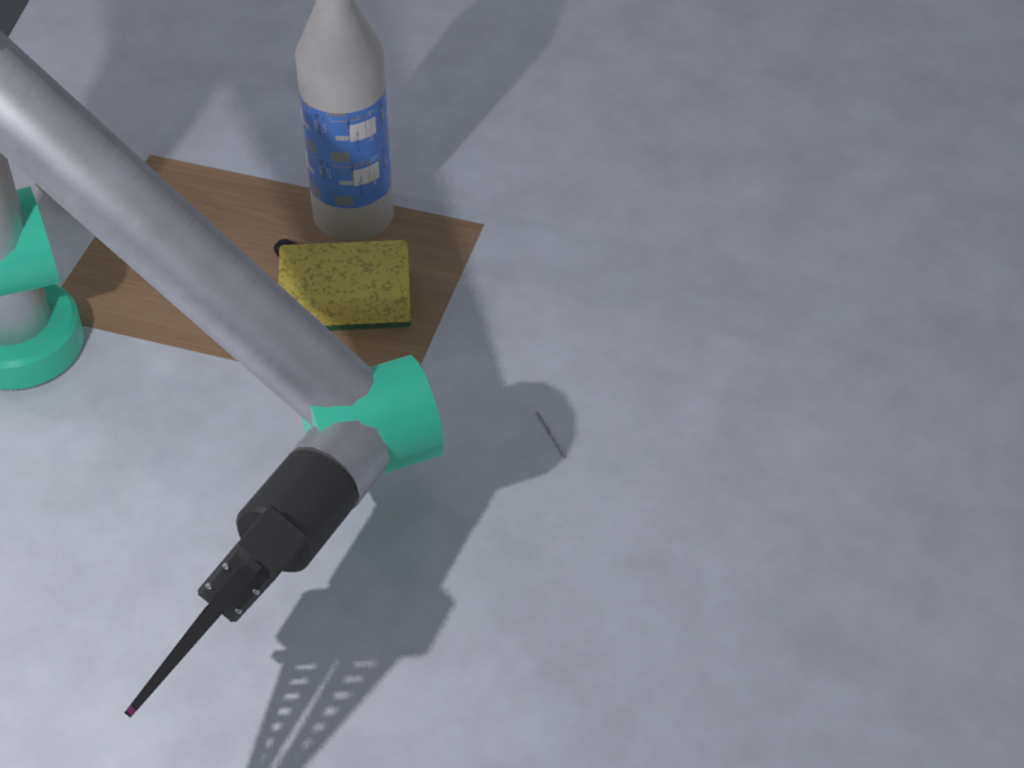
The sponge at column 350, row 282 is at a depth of 1.5 meters.
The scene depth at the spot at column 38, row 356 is 1.4 meters.
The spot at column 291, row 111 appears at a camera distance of 1.7 meters.
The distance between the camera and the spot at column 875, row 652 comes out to 1.3 meters.
